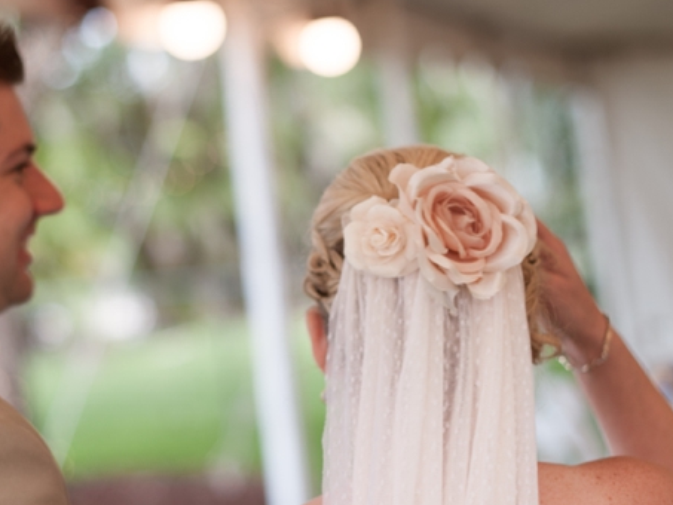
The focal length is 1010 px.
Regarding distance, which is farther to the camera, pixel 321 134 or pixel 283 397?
pixel 321 134

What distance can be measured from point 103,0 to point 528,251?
10.1ft

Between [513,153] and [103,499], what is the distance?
5.05m

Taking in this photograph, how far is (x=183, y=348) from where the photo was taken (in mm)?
18106

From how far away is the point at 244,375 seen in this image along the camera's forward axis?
15.6m

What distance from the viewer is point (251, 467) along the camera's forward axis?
1098 cm

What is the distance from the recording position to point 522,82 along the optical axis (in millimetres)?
8147

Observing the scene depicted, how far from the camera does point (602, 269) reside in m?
9.13

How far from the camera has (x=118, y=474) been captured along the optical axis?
10886mm

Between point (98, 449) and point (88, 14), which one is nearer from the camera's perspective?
point (88, 14)

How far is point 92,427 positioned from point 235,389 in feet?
7.02

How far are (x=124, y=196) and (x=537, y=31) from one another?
26.9 feet

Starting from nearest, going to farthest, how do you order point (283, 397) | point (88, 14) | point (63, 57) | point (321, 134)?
1. point (88, 14)
2. point (283, 397)
3. point (63, 57)
4. point (321, 134)

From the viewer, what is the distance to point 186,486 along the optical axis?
1009 centimetres

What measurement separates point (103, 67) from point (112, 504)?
6892mm

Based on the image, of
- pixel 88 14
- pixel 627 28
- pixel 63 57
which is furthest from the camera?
pixel 63 57

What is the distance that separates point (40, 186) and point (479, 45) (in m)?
5.59

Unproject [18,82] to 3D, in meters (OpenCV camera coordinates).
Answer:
(-0.55, -0.30, 1.73)

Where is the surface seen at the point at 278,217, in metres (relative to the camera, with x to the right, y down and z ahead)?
(-0.29, -0.17, 5.04)

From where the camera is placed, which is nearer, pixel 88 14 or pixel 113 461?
pixel 88 14

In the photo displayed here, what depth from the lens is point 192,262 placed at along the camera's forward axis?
18446 millimetres

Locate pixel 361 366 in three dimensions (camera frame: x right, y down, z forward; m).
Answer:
(0.04, 0.16, 1.45)

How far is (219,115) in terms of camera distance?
631 inches
